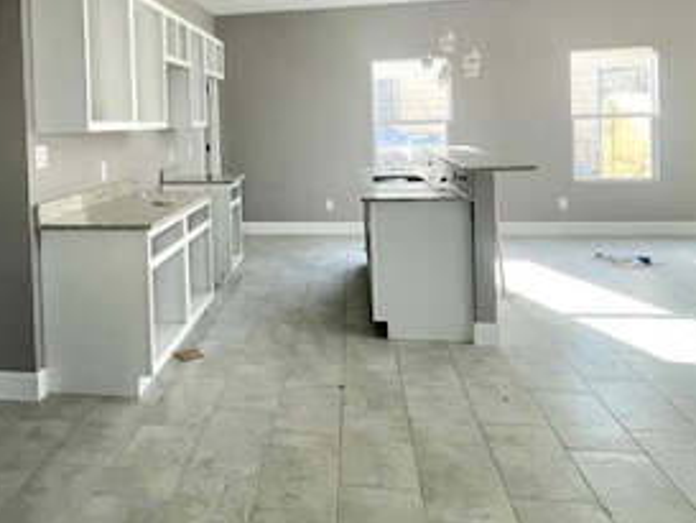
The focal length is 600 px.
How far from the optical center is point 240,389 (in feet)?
10.7

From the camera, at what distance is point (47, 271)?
2.89 metres

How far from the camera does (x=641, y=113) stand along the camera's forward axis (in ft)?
24.0

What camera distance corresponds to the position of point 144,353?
3.03 metres

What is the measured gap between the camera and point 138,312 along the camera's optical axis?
299 centimetres

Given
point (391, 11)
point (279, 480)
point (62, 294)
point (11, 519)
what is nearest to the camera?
point (11, 519)

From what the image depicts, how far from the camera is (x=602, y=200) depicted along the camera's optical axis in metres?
7.48

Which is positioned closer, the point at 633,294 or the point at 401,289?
the point at 401,289

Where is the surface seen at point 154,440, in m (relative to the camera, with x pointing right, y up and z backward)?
(-0.88, -0.75, -2.69)

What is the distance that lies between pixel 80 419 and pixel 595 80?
6.63 m

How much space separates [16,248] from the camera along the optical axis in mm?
2760

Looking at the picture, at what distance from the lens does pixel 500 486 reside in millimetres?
2591

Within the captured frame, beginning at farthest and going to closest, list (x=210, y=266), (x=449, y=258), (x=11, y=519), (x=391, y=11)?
(x=391, y=11), (x=210, y=266), (x=449, y=258), (x=11, y=519)

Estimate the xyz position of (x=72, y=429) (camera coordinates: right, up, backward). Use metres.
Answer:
(-1.28, -0.75, -2.73)

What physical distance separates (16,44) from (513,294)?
13.4ft

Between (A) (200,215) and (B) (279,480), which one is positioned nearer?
(B) (279,480)

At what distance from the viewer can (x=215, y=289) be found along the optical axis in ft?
16.3

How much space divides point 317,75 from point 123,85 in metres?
4.28

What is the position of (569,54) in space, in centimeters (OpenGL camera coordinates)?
(242, 244, -713)

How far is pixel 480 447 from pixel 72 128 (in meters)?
2.37

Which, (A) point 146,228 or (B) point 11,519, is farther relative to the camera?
(A) point 146,228

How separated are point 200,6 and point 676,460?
556 cm

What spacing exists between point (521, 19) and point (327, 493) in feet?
20.3
